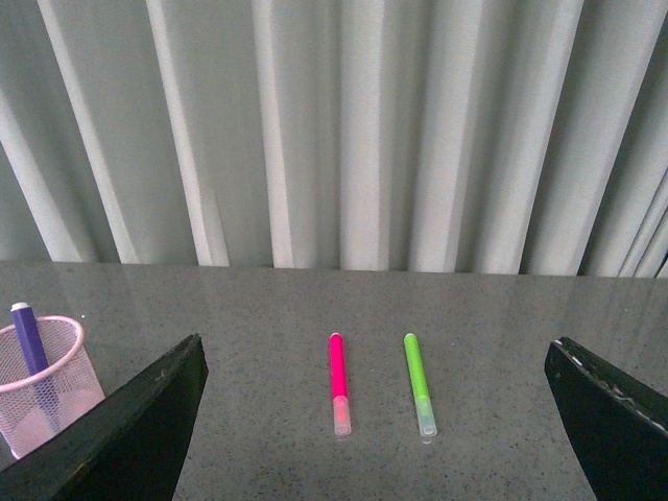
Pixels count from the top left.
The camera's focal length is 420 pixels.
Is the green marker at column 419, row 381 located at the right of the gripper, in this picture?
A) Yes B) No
A
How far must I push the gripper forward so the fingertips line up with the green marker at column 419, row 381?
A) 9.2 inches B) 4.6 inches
A
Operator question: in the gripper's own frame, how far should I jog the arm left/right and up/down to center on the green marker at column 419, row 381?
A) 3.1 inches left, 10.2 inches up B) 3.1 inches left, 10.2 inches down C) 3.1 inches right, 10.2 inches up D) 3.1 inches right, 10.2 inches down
D
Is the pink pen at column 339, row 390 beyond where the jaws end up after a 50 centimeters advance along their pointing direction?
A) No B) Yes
A
